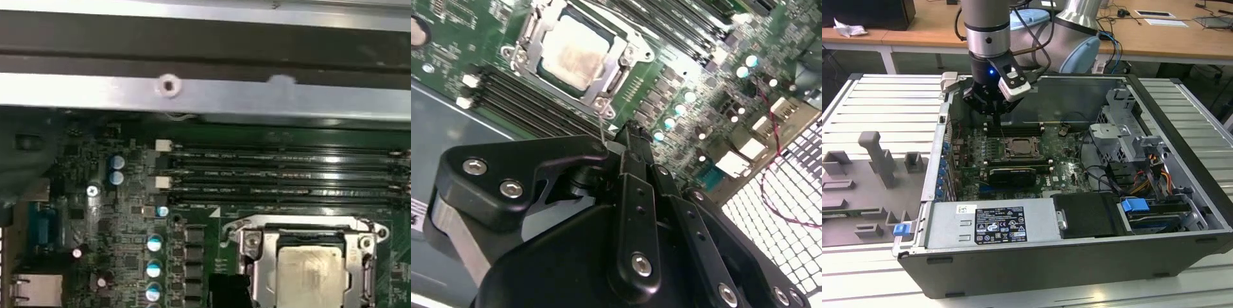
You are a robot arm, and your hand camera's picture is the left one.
Prompt: How far off is the surface at (244, 279) from the surface at (150, 237)? Reply in plain English.
Response: I get 8.8 cm.

Prompt: In this picture, how far from the camera is the thin silver-grey metal cpu cover at (256, 264)? Reply in plain English.
Response: Approximately 22.1 cm.

Prompt: Estimate the distance from the camera to the surface at (309, 77). Reply in plain English.
Response: Somewhere near 7.6 cm.

Prompt: distance camera the surface at (150, 237)
Reply in plain English.
Response: The depth is 21.7 cm.

